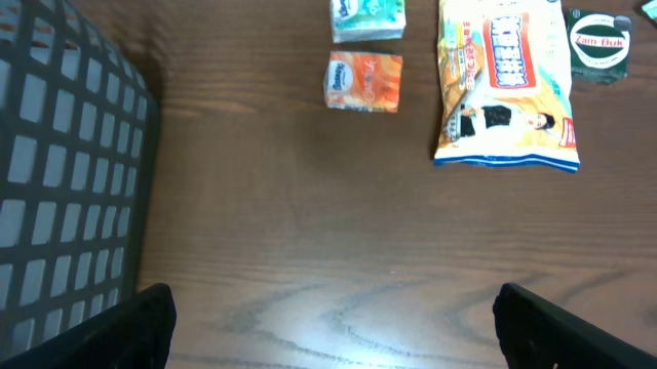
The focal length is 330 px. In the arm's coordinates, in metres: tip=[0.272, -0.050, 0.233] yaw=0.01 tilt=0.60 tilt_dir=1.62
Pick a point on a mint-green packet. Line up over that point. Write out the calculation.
Mint-green packet: pixel (365, 19)
Spot straight below the gripper: (336, 252)
Error right in the picture ≈ 0.028 m
Error up in the picture ≈ 0.230 m
Picture right, in the arm's axes = (cos(yaw), sin(yaw)) = (cos(0.01), sin(0.01)) = (1.000, 0.010)
Picture up, in the arm's axes = (-sin(yaw), cos(yaw)) = (-0.010, 1.000)
Move = error right × picture right + error up × picture up = 0.028 × (1.000, 0.010) + 0.230 × (-0.010, 1.000) = (0.026, 0.230) m
New position = tip + move = (0.272, -0.050) + (0.026, 0.230) = (0.298, 0.180) m
Length of the move = √(0.026² + 0.230²) = 0.231 m
Lined up before moving (within 0.02 m)? 0.231 ≥ 0.02, so no
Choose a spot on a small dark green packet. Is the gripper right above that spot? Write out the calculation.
Small dark green packet: pixel (598, 30)
Spot straight below the gripper: (336, 252)
Error right in the picture ≈ 0.255 m
Error up in the picture ≈ 0.218 m
Picture right, in the arm's axes = (cos(yaw), sin(yaw)) = (cos(0.01), sin(0.01)) = (1.000, 0.010)
Picture up, in the arm's axes = (-sin(yaw), cos(yaw)) = (-0.010, 1.000)
Move = error right × picture right + error up × picture up = 0.255 × (1.000, 0.010) + 0.218 × (-0.010, 1.000) = (0.253, 0.221) m
New position = tip + move = (0.272, -0.050) + (0.253, 0.221) = (0.525, 0.171) m
Length of the move = √(0.253² + 0.221²) = 0.336 m
Lined up (within 0.02 m)? 0.336 ≥ 0.02, so no
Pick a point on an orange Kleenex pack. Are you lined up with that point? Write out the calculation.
Orange Kleenex pack: pixel (363, 73)
Spot straight below the gripper: (336, 252)
Error right in the picture ≈ 0.026 m
Error up in the picture ≈ 0.175 m
Picture right, in the arm's axes = (cos(yaw), sin(yaw)) = (cos(0.01), sin(0.01)) = (1.000, 0.010)
Picture up, in the arm's axes = (-sin(yaw), cos(yaw)) = (-0.010, 1.000)
Move = error right × picture right + error up × picture up = 0.026 × (1.000, 0.010) + 0.175 × (-0.010, 1.000) = (0.024, 0.175) m
New position = tip + move = (0.272, -0.050) + (0.024, 0.175) = (0.296, 0.125) m
Length of the move = √(0.024² + 0.175²) = 0.177 m
Lined up (within 0.02 m)? 0.177 ≥ 0.02, so no
